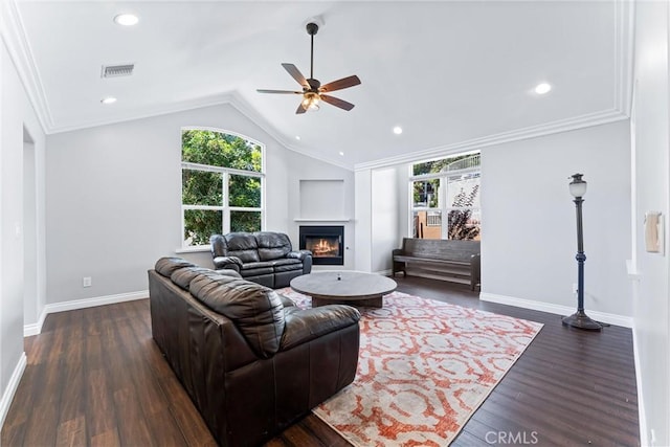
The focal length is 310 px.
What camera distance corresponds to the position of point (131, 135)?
16.0 ft

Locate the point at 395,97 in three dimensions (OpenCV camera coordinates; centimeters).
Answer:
(86, -179, 437)

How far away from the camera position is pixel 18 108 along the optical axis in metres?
2.59

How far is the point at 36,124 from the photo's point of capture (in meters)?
3.49

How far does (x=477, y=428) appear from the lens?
6.04ft

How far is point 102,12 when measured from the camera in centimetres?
221

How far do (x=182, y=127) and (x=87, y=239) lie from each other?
237cm

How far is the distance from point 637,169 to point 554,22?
4.99ft

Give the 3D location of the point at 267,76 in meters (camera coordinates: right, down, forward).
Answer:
(-1.01, -2.19, 4.57)

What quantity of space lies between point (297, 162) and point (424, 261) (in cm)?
358

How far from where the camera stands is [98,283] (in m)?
4.57

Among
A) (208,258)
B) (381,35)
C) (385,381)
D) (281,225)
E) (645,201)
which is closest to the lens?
(645,201)

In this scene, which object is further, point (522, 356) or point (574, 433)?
point (522, 356)

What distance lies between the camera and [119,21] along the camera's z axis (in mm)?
2363

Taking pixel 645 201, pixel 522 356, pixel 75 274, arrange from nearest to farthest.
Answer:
pixel 645 201, pixel 522 356, pixel 75 274

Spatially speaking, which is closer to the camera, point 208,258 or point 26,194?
point 26,194

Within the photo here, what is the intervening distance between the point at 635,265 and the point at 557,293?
5.68 ft

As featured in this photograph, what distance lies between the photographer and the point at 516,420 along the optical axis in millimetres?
1906

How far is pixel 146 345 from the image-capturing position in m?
3.07

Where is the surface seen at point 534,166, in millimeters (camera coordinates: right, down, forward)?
(2773, -786, 4258)

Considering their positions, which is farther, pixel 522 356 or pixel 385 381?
pixel 522 356

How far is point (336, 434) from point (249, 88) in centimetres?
509

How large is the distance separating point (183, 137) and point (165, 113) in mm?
504
